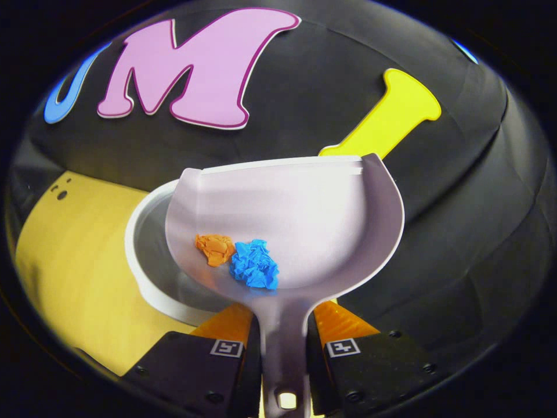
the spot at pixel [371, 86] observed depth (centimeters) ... 23.8
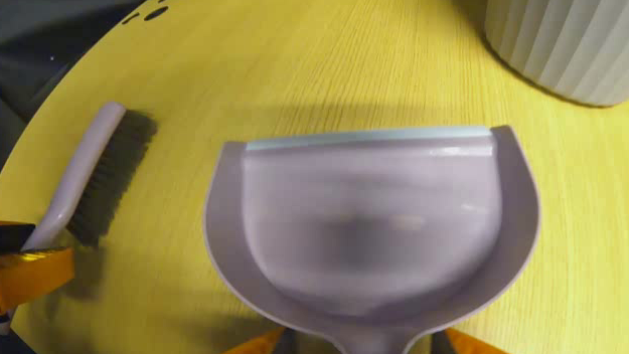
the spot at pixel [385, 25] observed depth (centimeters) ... 21.6
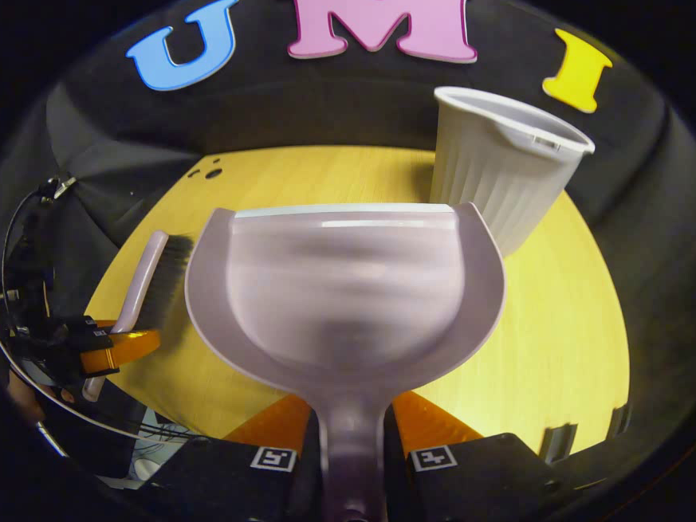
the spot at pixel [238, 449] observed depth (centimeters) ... 5.8
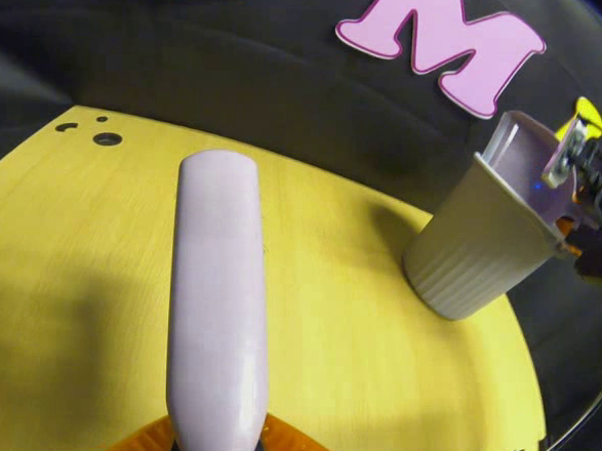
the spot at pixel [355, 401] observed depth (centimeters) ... 34.0
